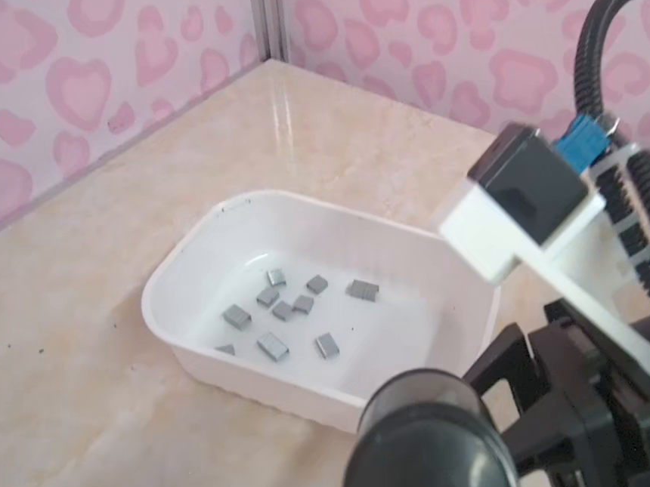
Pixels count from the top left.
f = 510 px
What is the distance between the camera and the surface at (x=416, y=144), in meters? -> 0.626 m
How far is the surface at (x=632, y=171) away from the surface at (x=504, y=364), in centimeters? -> 9.6 cm
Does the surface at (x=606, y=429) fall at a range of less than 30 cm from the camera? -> Yep
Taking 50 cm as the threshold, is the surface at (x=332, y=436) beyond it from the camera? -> Nope
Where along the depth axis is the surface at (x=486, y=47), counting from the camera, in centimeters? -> 65.0 cm
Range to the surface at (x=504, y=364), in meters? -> 0.213 m
